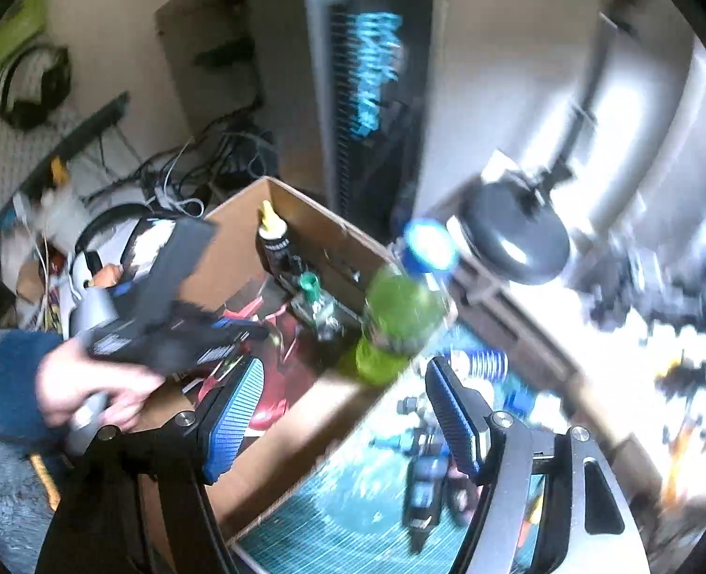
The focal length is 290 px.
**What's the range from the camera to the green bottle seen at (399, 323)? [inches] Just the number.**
7.7

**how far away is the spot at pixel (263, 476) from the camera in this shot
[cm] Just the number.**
29.6

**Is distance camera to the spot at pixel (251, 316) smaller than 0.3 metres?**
No.

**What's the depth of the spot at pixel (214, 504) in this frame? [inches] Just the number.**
10.6

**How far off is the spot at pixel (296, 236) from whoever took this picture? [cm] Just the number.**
36.3

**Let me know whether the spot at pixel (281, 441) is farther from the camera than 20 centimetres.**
Yes.

